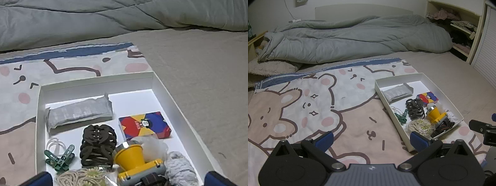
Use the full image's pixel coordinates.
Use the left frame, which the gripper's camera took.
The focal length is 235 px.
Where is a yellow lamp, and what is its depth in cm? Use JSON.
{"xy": [137, 160], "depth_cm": 35.8}
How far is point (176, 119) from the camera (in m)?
0.468
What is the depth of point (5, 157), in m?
0.402
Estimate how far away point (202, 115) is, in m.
0.539
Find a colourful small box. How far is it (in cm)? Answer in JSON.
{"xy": [144, 128], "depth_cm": 45.4}
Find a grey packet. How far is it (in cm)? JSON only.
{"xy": [79, 112], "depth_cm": 47.4}
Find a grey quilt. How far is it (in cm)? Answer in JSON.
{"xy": [78, 3], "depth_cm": 79.9}
